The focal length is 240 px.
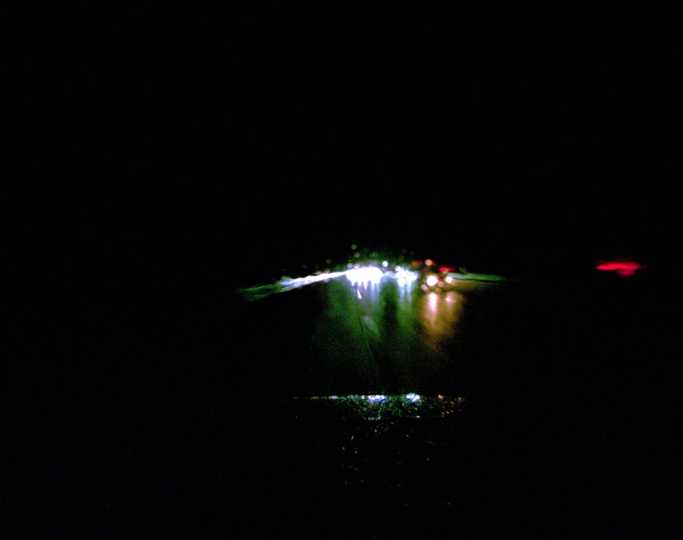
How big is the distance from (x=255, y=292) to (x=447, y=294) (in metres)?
11.4

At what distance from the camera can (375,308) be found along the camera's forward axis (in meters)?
10.5

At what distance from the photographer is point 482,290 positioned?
16985mm

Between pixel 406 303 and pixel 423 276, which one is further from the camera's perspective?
pixel 423 276

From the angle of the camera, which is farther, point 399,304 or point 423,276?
point 423,276

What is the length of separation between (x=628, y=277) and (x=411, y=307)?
12.8 meters

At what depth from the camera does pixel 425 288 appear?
19401 millimetres

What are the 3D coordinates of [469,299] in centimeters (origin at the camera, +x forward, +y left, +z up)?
(1240, -655, -139)

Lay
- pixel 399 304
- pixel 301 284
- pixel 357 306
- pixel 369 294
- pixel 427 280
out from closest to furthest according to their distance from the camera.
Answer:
1. pixel 357 306
2. pixel 399 304
3. pixel 369 294
4. pixel 427 280
5. pixel 301 284

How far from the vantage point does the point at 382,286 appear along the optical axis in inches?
938

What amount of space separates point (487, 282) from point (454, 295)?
11.2 metres

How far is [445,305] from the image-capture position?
422 inches

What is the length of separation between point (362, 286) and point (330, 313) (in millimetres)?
15082

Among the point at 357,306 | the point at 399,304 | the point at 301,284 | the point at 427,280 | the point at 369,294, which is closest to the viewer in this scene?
the point at 357,306

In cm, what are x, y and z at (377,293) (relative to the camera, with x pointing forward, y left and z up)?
(1656, -238, -147)

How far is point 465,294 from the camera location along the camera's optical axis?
48.9 ft

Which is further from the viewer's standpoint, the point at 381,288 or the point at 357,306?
the point at 381,288

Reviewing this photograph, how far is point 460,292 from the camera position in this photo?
16267 millimetres

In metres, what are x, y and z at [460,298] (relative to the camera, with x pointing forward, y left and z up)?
(12.92, -6.37, -1.40)

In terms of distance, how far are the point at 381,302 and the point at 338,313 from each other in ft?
11.6

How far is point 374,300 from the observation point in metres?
12.9

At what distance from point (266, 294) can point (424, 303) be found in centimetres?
785

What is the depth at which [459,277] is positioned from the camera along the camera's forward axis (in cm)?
2906
